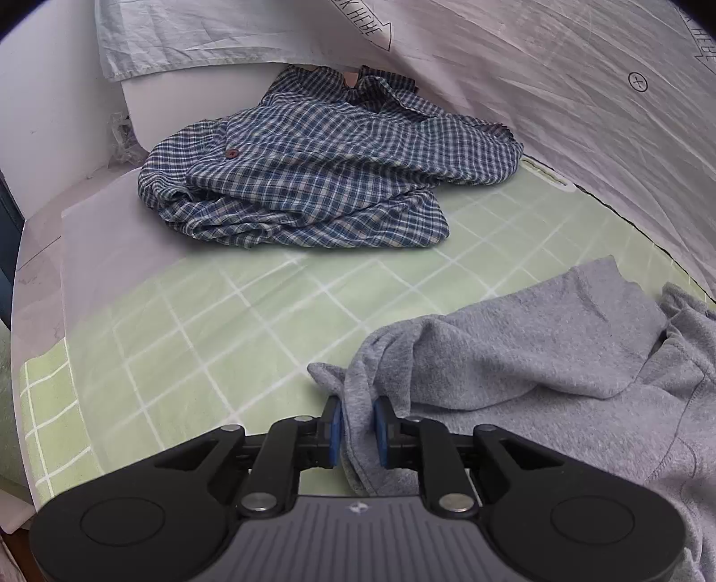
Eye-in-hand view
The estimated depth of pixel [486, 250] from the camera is 26.0 cm.
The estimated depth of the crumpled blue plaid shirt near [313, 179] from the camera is 23.9 cm.
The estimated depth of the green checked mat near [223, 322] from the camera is 20.8 cm.
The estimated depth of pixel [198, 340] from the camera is 19.9 cm.
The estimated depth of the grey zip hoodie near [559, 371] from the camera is 16.3 cm.
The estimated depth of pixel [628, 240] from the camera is 30.2 cm.
